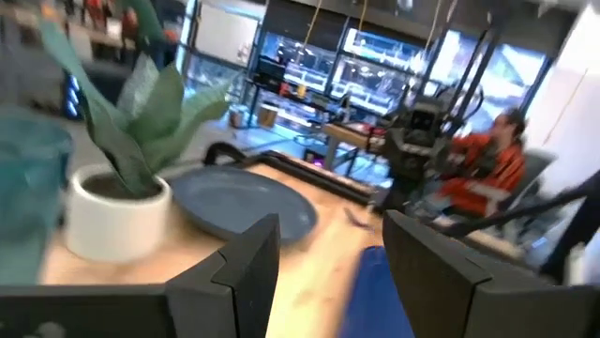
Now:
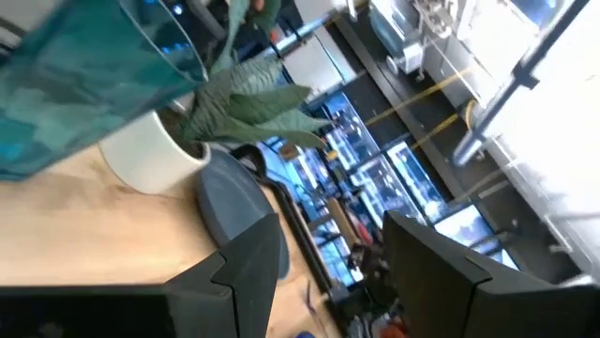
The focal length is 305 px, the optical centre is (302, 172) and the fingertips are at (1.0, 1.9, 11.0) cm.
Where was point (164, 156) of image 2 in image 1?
[126, 218]
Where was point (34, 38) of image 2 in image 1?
out of view
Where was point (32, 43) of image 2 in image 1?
out of view
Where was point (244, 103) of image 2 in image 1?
[143, 123]
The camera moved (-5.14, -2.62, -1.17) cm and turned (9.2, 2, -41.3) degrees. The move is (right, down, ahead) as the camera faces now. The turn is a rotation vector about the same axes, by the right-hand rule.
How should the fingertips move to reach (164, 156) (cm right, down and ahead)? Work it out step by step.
In image 1: (126, 218)
Lens distortion: small
Corrected for the turn = (126, 218) rotated by (-9.2, -2, 41.3) degrees = (109, 130)
Disparity in x = 109 - 164 = -55 px
Pixels from centre = 109 - 302 = -193 px
Depth = (focal length * move right - pixels from centre * move ahead) / disparity = (305 * (-5.14) - (-193) * (-1.17)) / (-55) = (-1567.7 - 225.81) / (-55) = -1793.51 / (-55) = 32.6 cm
Right of the camera = (x - centre x) * depth / focal length = (164 - 302) * 32.6 / 305 = -14.8 cm
Down from the camera = (y - centre y) * depth / focal length = (156 - 172) * 32.6 / 305 = -1.7 cm
Offset = (right, down, depth) - fingertips = (-14.8, -1.7, 32.6) - (1.0, 1.9, 11.0) = (-15.8, -3.6, 21.6) cm
Between the fingers? no
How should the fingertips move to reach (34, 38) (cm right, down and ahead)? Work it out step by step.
In image 1: out of view, so can't triangulate
Depth: about 16.0 cm
Right of the camera: about -14.3 cm
Down from the camera: about -7.1 cm
Offset = (right, down, depth) - fingertips = (-14.3, -7.1, 16.0) - (1.0, 1.9, 11.0) = (-15.3, -9.0, 5.0) cm
Between the fingers? no
